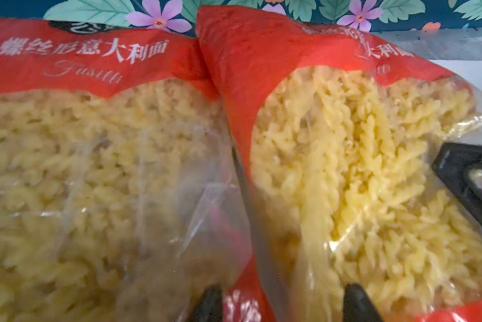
So is the red short-pasta bag near (341, 112) left of the fingers, or right of them?
right

Forward distance along the tool axis, fingertips to the red short-pasta bag near (341, 112)? [millimeters] Leave out the unit.
64

